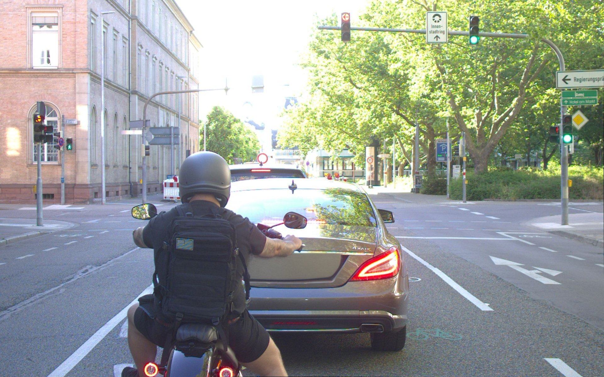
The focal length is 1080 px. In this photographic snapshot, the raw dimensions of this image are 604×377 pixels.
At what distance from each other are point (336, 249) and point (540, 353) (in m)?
2.32

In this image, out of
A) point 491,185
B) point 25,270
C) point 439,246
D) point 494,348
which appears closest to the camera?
point 494,348

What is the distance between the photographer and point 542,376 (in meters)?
8.08

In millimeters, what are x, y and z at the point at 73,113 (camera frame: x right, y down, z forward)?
(-10169, -3190, 48334)

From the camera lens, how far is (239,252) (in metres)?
4.98

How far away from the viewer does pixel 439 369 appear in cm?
834

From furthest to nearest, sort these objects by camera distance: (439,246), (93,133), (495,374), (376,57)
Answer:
(376,57)
(93,133)
(439,246)
(495,374)

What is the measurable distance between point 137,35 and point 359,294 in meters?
53.0

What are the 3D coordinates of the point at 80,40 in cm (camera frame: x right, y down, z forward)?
(-985, -641, 4835)

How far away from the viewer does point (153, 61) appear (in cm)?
6422

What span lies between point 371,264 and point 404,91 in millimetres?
62302

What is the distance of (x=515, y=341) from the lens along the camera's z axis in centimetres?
974

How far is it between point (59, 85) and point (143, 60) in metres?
12.8

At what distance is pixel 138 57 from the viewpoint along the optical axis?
60.4 m

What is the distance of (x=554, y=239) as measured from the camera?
25118 mm

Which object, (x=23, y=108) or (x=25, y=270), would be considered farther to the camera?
(x=23, y=108)

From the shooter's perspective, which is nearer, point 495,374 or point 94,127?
point 495,374

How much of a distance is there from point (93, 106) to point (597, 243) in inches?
1150

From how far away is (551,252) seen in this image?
21076 millimetres

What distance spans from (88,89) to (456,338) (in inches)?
1587

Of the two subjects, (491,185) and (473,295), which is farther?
(491,185)

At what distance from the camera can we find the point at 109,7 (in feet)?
168

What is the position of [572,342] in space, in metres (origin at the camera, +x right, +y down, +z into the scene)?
(2.48, 1.43, 9.83)
